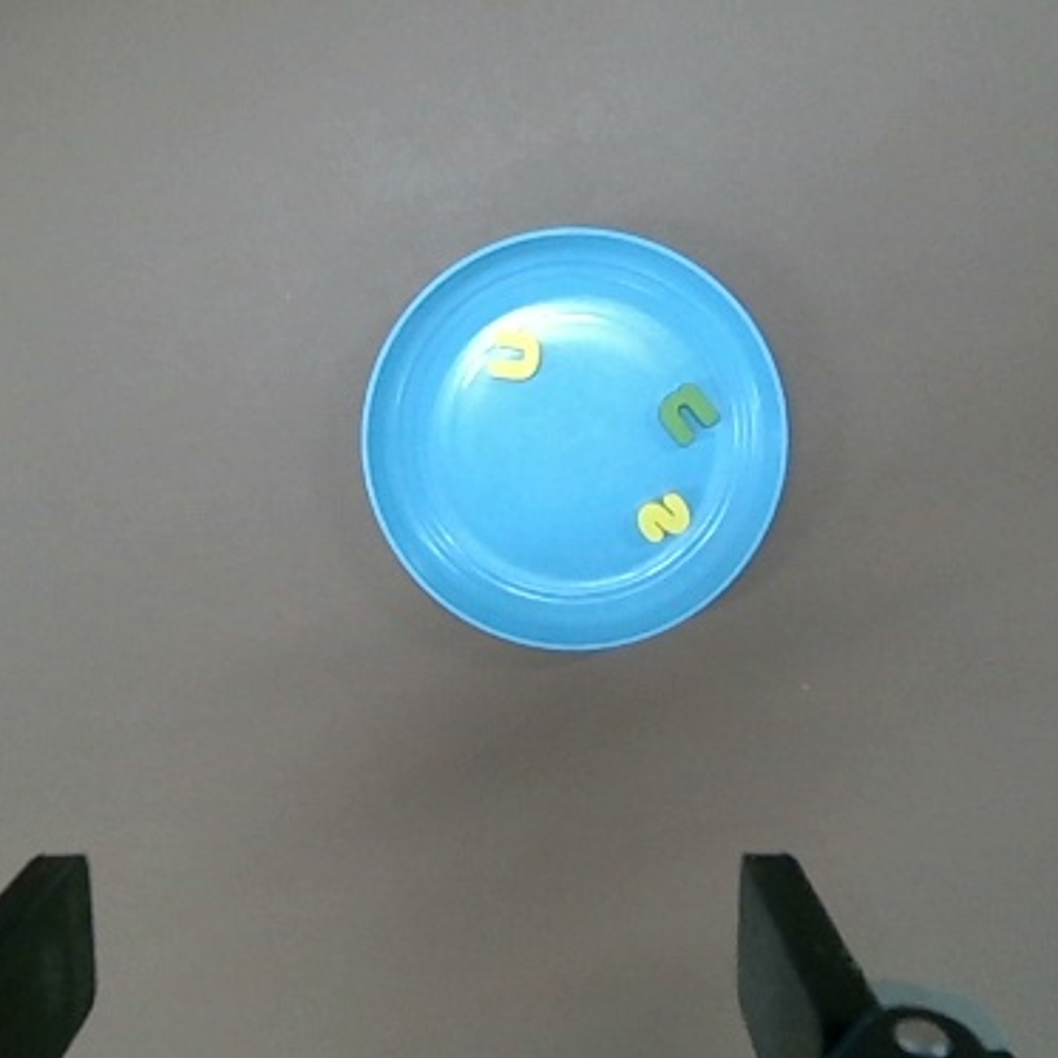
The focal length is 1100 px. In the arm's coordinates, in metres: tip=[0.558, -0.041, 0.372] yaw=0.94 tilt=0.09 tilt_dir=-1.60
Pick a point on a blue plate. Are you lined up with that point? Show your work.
Blue plate: pixel (577, 409)
Spot straight below the gripper: (523, 484)
Error right in the picture: about 0.026 m
Error up in the picture: about 0.036 m
Picture right, in the arm's axes = (cos(yaw), sin(yaw)) = (cos(0.94), sin(0.94)) = (0.590, 0.808)
Picture up, in the arm's axes = (-sin(yaw), cos(yaw)) = (-0.808, 0.590)
Move = error right * picture right + error up * picture up = 0.026 * (0.590, 0.808) + 0.036 * (-0.808, 0.590) = (-0.014, 0.042) m
Target = tip + move = (0.558, -0.041) + (-0.014, 0.042) = (0.544, 0.001) m
Distance to move = sqrt((-0.014)^2 + 0.042^2) = 0.044 m
Lined up (within 0.02 m)? 0.044 >= 0.02, so no
